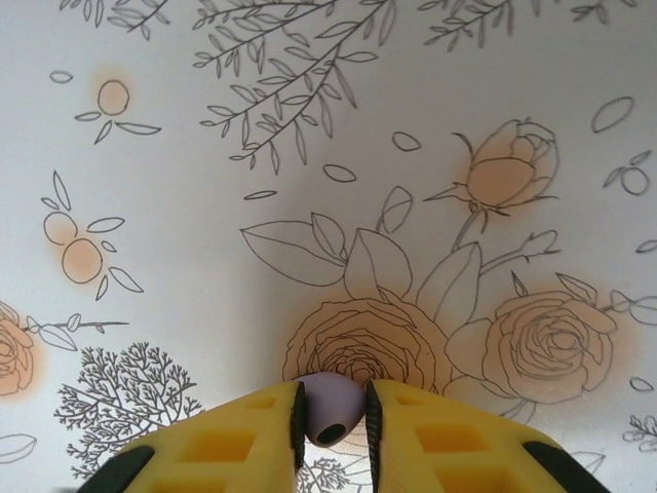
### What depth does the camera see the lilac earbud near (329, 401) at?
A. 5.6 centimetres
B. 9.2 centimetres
B

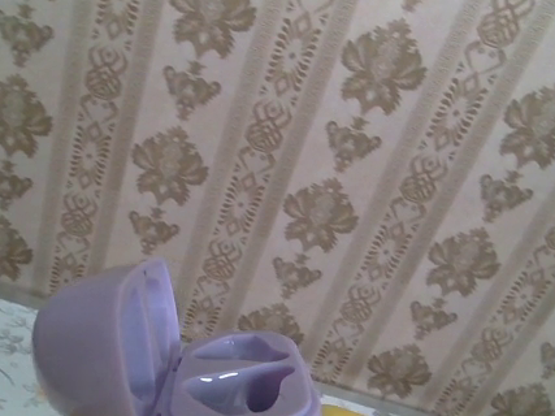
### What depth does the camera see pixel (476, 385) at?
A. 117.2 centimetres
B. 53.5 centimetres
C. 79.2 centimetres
B

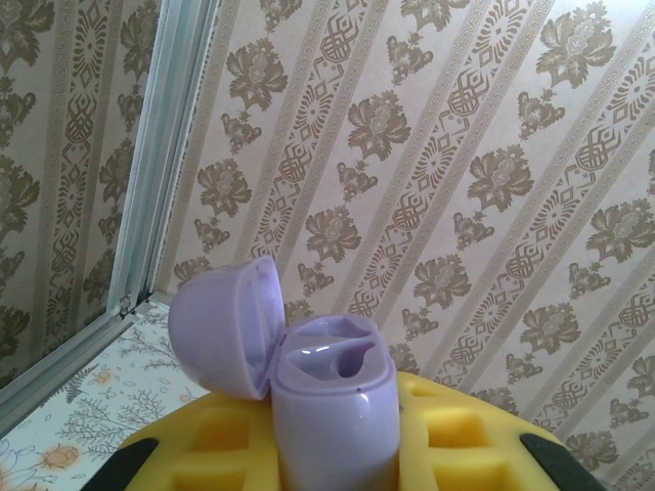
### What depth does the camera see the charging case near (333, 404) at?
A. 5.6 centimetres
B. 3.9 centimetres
A

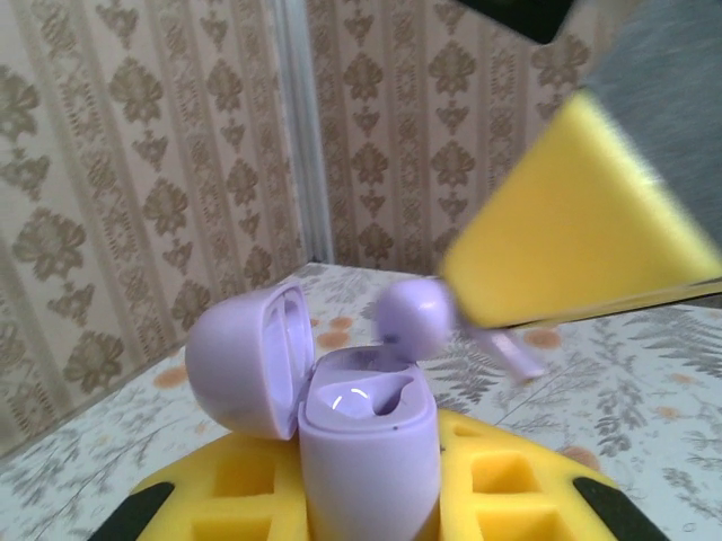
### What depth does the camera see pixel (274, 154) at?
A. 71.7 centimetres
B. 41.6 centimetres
A

